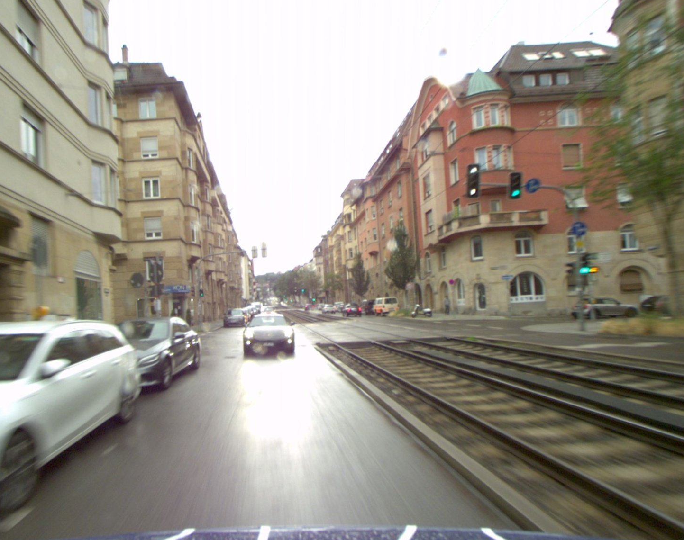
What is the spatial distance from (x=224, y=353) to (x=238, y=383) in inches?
246

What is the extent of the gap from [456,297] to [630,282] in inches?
501

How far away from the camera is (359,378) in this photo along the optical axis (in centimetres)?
984

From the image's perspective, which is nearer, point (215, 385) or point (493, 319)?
point (215, 385)

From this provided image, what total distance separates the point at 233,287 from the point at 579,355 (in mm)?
68497

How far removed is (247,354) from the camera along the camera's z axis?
565 inches

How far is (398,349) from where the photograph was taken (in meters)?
16.2

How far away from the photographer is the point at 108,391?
487cm

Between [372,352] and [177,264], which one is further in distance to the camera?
[177,264]

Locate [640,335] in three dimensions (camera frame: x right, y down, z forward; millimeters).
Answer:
(9240, 2183, 15464)

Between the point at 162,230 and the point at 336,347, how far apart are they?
73.7ft

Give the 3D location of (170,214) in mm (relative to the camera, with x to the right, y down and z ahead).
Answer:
(-13707, -4439, 32961)

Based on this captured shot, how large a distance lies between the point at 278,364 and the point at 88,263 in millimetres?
8112

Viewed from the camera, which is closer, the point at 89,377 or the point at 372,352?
the point at 89,377

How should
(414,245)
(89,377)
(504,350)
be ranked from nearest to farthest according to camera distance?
1. (89,377)
2. (504,350)
3. (414,245)

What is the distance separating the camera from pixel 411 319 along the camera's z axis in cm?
3694

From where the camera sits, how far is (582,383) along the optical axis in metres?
9.54

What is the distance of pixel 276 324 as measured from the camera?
16713mm

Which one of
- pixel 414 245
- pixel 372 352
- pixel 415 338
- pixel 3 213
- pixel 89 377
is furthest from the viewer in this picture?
pixel 414 245

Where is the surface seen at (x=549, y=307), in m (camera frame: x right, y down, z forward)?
(15.88, 3.15, 37.33)

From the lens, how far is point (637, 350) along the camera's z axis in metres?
13.7

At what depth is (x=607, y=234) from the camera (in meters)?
38.6

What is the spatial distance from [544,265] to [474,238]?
18.4 ft
